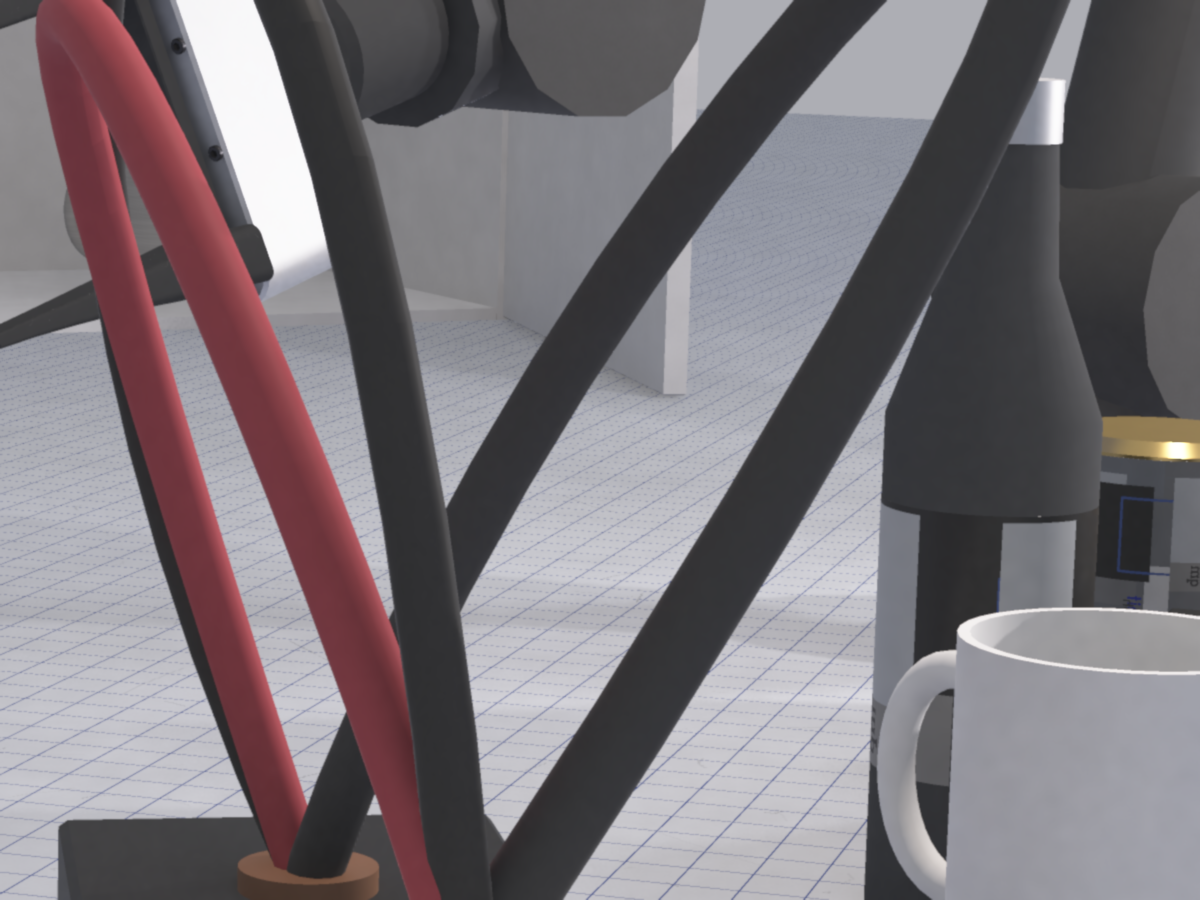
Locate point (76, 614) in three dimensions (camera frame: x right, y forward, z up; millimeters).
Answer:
(-203, 1364, -64)

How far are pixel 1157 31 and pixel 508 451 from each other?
2.367ft

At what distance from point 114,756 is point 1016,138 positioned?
0.374 metres

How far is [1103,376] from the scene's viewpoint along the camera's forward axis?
4.304 ft

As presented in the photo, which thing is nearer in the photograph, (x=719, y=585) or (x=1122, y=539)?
(x=719, y=585)

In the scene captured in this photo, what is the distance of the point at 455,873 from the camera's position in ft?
1.707

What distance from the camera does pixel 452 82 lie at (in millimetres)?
1151

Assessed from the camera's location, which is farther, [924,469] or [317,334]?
[317,334]

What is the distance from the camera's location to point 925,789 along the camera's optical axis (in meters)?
0.961

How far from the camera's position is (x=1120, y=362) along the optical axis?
1299 mm

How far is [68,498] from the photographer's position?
163.8 centimetres

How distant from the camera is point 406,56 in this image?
1.123m

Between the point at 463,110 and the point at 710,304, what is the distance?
253 millimetres

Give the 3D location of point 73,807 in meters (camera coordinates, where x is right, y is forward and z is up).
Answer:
(-0.159, 1.066, -0.108)

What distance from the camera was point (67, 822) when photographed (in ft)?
2.592

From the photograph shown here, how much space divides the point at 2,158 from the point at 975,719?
1.840m

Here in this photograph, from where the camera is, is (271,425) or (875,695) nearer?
(271,425)
